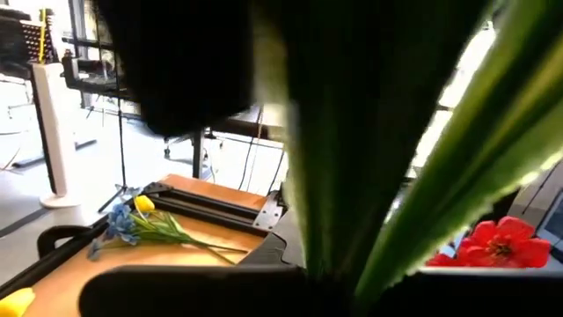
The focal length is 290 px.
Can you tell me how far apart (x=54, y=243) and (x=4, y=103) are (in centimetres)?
362.7

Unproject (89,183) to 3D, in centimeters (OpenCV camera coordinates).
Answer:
(-157.5, 17.8, 227.9)

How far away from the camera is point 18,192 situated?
2031mm

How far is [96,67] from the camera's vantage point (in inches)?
88.60

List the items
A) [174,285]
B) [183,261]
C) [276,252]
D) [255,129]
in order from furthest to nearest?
[255,129], [183,261], [276,252], [174,285]

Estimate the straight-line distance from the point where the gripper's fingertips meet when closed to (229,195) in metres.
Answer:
0.68

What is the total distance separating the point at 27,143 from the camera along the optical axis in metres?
2.68

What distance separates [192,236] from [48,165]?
76.99 inches

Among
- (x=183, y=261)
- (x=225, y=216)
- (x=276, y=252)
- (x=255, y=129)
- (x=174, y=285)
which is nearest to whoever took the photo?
(x=174, y=285)

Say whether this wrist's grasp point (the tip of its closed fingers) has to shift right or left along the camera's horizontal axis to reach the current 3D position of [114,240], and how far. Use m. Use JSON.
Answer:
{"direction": "left", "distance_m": 0.336}

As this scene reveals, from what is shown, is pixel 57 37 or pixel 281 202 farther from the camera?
pixel 57 37

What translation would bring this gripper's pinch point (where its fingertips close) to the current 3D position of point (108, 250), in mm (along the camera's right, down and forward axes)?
(-338, 147, 418)

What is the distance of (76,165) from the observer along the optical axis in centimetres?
206.0

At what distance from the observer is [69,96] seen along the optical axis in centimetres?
187.3

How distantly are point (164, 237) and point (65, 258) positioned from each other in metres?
0.16

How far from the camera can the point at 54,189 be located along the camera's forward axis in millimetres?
2011

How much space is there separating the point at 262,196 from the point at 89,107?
374.7cm

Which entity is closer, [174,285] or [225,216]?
[174,285]

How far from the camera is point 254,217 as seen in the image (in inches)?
26.84

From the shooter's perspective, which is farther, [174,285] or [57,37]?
[57,37]

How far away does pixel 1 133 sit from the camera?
8.996ft

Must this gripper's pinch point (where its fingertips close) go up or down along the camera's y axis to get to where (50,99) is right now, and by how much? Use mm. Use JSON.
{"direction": "up", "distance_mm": 408}

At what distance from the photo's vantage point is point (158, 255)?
53.7 centimetres

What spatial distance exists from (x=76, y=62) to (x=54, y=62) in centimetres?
16.2

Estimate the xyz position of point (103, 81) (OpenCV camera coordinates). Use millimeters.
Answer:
(-1322, -586, 2061)

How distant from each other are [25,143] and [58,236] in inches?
118.08

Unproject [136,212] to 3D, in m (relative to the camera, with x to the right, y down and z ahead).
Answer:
(-0.314, 0.109, 0.603)
